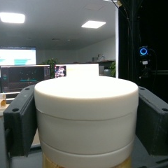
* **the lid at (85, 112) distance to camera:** 6 centimeters
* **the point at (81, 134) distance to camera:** 6 centimeters
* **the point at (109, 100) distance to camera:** 6 centimeters
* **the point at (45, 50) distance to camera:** 582 centimeters
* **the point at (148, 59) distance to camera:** 119 centimeters
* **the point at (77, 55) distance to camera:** 638 centimeters
